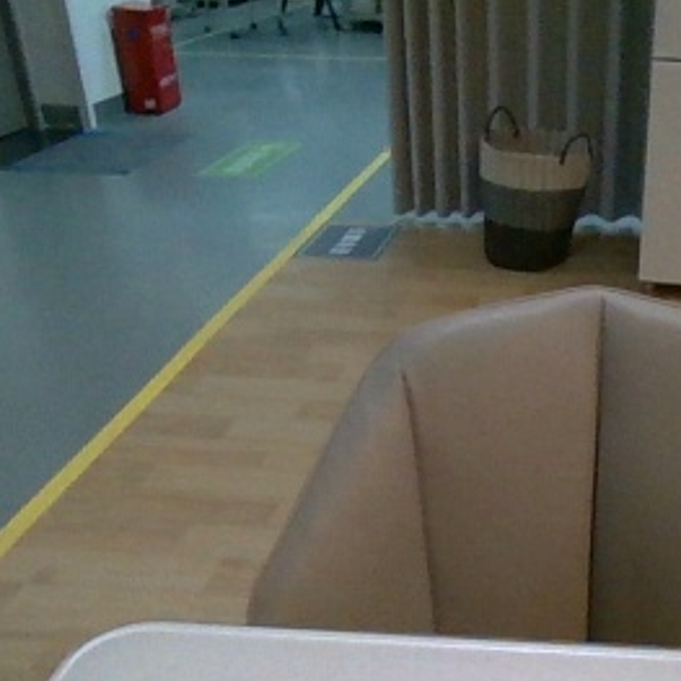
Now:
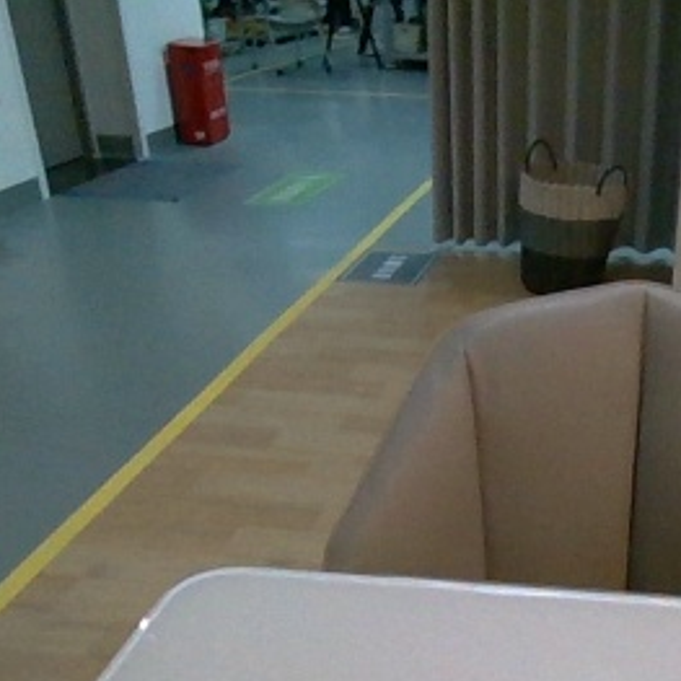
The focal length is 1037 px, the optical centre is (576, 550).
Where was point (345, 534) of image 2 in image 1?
[274, 576]
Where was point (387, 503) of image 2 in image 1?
[319, 543]
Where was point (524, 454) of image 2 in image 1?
[471, 483]
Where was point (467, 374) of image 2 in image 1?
[405, 396]
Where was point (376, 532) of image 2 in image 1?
[308, 576]
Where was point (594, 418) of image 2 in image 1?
[547, 441]
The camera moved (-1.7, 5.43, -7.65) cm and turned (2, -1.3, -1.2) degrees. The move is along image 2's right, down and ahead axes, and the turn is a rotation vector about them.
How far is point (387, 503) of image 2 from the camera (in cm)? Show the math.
Match in image 1: (319, 543)
Lens distortion: small
With the camera's turn undone = (319, 543) rotated by (-2, 1.3, 1.2) degrees = (344, 574)
Disparity in y = 574 - 503 = 71 px
Pixels from centre = 574 - 550 = 24 px
Depth = (focal length × move down - pixels from centre × move ahead) / disparity = (1037 × 5.43 - 24 × (-7.65)) / 71 = (5630.91 - (-183.6)) / 71 = 5814.51 / 71 = 81.9 cm
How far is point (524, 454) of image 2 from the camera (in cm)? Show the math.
Match in image 1: (471, 483)
Lens distortion: small
With the camera's turn undone = (471, 483) rotated by (-2, 1.3, 1.2) degrees = (496, 517)
Disparity in y = 517 - 454 = 63 px
Pixels from centre = 517 - 550 = -33 px
Depth = (focal length × move down - pixels from centre × move ahead) / disparity = (1037 × 5.43 - (-33) × (-7.65)) / 63 = (5630.91 - 252.45) / 63 = 5378.46 / 63 = 85.4 cm
